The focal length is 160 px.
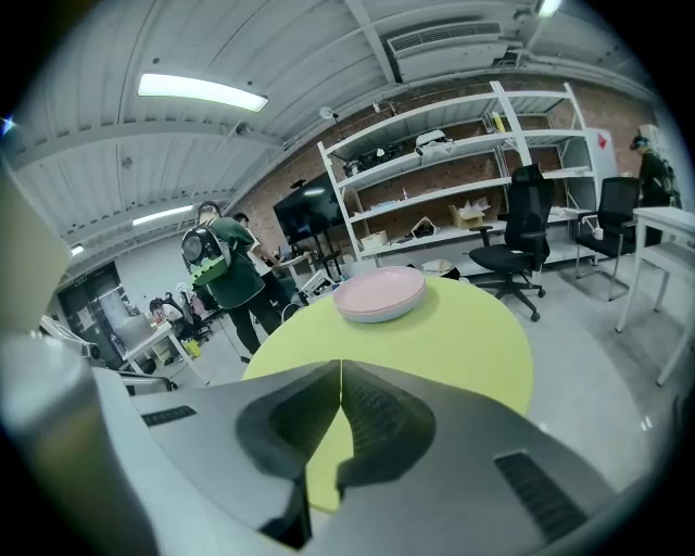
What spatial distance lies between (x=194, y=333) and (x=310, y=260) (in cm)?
278.3

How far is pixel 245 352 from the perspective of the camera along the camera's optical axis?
192.4cm

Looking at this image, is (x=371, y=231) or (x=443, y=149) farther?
(x=371, y=231)

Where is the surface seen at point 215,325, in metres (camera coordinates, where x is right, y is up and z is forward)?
(-3.141, -1.082, 3.324)

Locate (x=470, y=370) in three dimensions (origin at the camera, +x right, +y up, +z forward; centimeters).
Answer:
(18.1, -12.9, 18.4)

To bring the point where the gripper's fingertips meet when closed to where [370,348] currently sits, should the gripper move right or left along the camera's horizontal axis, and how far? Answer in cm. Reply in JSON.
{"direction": "right", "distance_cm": 5.8}

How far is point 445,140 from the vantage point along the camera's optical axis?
43.65 inches

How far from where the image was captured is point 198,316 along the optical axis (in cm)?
250.1

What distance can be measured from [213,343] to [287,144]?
146.95 inches

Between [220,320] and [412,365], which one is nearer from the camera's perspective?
[412,365]

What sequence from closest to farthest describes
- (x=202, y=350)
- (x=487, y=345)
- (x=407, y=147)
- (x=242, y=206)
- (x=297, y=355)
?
(x=487, y=345) < (x=297, y=355) < (x=407, y=147) < (x=202, y=350) < (x=242, y=206)

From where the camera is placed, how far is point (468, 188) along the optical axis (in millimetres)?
1178

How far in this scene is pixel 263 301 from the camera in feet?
4.920

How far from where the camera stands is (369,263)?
2543 millimetres

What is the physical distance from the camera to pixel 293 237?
2522 mm

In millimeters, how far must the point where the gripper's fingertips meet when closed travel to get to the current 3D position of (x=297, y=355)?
286

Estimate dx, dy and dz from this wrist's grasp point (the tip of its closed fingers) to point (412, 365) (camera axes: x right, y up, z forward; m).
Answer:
(0.115, -0.083, 0.129)

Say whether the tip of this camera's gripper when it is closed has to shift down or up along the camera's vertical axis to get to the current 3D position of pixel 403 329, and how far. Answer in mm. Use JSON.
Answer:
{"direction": "down", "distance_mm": 48}

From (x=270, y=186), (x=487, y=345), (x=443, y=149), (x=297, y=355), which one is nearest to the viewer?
(x=487, y=345)

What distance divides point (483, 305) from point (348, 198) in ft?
7.894

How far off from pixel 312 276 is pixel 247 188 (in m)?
2.389

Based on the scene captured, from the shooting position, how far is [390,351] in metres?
0.281

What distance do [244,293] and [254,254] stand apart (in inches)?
24.80

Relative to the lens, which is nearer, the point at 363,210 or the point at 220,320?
the point at 363,210

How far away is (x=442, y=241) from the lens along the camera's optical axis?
6.544ft

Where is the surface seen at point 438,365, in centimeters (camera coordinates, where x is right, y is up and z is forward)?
(14.4, -13.0, 21.6)

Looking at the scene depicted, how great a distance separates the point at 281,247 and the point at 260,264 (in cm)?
110.3
